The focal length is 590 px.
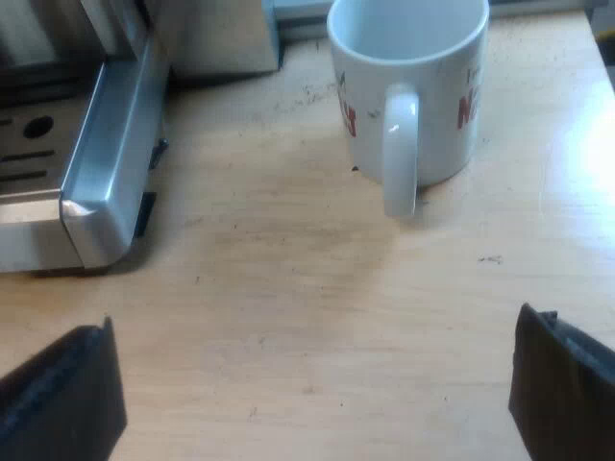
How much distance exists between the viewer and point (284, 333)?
0.311 m

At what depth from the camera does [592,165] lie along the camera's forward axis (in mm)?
341

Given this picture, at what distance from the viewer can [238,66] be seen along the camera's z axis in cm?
42.8

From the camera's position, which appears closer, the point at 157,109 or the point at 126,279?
the point at 126,279

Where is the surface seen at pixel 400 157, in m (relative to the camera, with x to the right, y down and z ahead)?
(0.040, -0.040, 0.280)

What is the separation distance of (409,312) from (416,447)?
0.224 feet

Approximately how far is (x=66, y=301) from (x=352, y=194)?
0.181 meters

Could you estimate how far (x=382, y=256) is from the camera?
32.9 centimetres

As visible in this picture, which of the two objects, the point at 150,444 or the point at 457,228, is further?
the point at 457,228

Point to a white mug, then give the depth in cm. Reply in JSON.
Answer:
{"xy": [413, 86], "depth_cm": 28.6}

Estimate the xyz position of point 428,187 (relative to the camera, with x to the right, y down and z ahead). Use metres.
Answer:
(0.067, -0.032, 0.352)

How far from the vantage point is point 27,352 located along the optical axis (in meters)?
0.331

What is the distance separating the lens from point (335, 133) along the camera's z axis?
0.391 metres

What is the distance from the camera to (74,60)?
0.384m

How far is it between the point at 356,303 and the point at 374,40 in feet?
0.509

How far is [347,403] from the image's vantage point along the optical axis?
283 mm

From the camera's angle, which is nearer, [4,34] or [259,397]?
[259,397]

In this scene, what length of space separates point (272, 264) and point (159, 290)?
0.221ft
